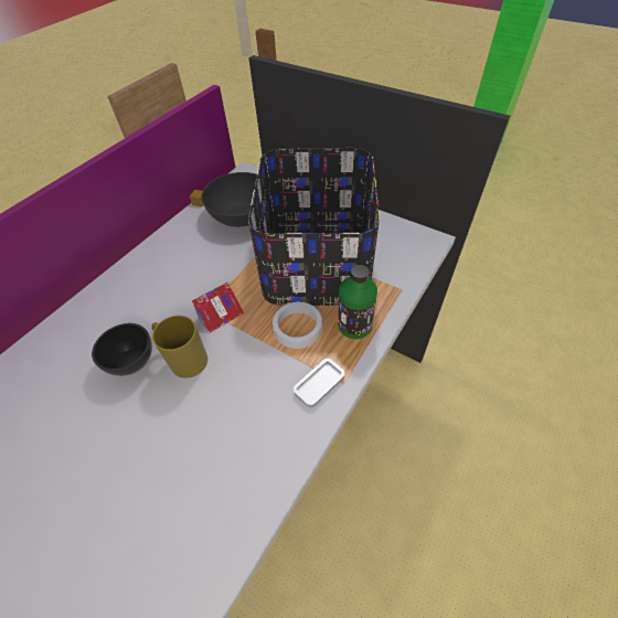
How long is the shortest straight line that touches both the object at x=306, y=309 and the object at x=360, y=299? 3.2 centimeters
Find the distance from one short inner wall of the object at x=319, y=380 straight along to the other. 8.2 centimeters
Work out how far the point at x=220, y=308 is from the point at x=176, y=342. 10.9 centimeters
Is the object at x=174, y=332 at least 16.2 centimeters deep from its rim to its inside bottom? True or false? false
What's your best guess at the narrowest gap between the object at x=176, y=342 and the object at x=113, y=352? 0.8 centimeters
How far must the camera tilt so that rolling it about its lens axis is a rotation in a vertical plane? 52°
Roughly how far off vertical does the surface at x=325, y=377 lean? 89°
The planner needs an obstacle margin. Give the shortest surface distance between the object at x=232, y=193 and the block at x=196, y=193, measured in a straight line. 3.7 centimeters
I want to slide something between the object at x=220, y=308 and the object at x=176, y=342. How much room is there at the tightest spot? 3.5 centimeters
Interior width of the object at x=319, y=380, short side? 3.9 centimeters
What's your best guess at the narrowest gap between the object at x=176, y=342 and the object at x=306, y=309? 13.3 centimeters
